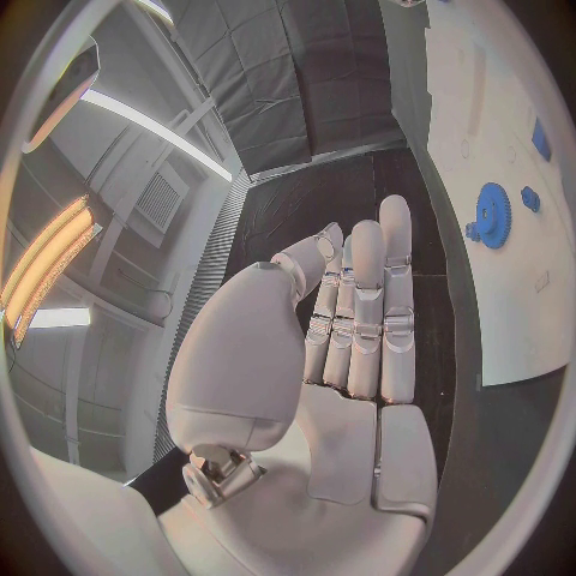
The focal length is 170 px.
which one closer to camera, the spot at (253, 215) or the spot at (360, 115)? The spot at (360, 115).
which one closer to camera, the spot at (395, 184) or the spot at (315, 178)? The spot at (395, 184).
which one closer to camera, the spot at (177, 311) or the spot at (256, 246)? The spot at (256, 246).
